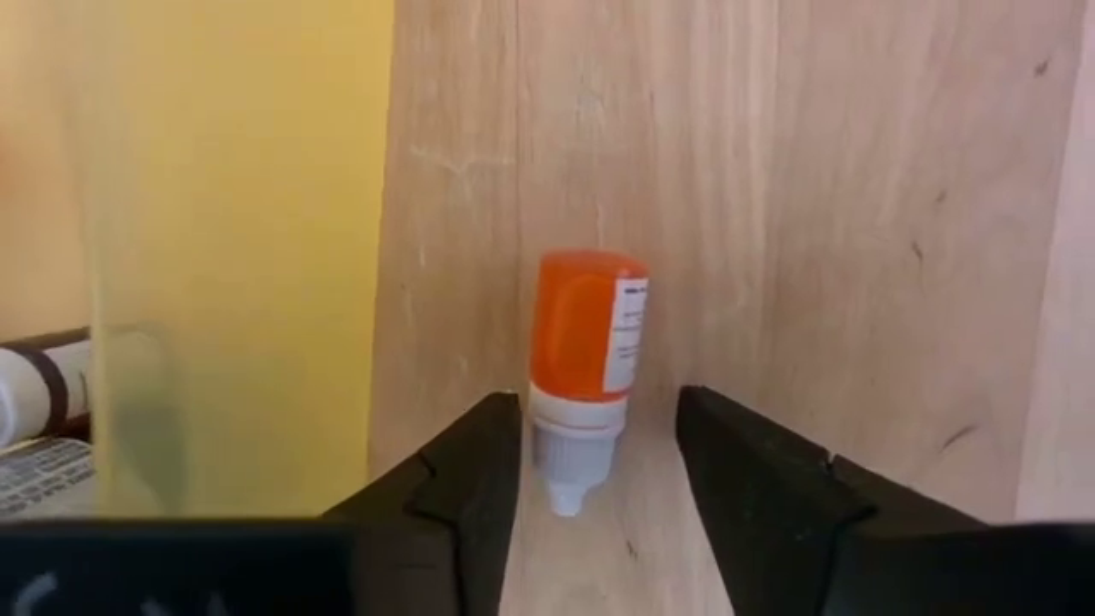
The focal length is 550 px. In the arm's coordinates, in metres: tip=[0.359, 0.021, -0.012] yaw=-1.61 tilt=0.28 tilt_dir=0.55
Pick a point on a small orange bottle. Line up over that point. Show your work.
Small orange bottle: pixel (591, 351)
Where the gripper would land: (603, 404)
Error right in the picture: about -0.001 m
Error up in the picture: about 0.015 m
Picture right, in the arm's axes = (cos(yaw), sin(yaw)) = (cos(-1.61), sin(-1.61)) = (-0.039, -0.999)
Picture up, in the arm's axes = (-sin(yaw), cos(yaw)) = (0.999, -0.039)
Move = error right * picture right + error up * picture up = -0.001 * (-0.039, -0.999) + 0.015 * (0.999, -0.039) = (0.015, 0.000) m
Target = tip + move = (0.359, 0.021) + (0.015, 0.000) = (0.374, 0.021) m
Length of the move = sqrt(0.015^2 + 0.000^2) = 0.015 m
Lined up before moving (within 0.02 m)? 0.015 < 0.02, so yes
